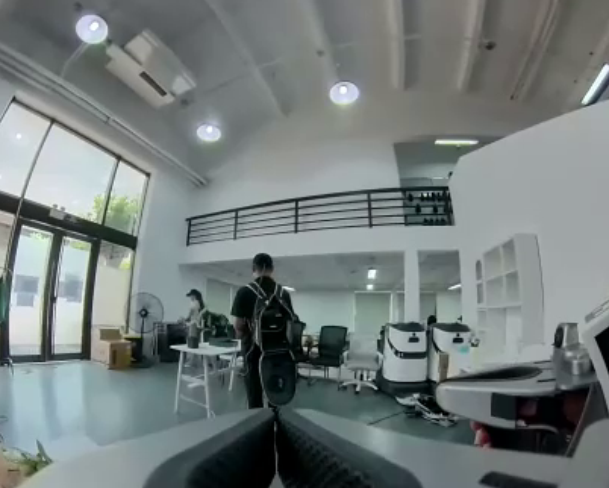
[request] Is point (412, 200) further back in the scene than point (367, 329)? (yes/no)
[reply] No.
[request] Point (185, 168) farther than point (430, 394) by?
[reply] 281 cm.
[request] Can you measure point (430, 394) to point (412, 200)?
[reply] 359 cm.
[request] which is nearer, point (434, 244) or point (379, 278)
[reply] Point (434, 244).
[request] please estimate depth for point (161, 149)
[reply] 465 cm.
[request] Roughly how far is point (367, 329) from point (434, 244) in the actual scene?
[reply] 284 cm.
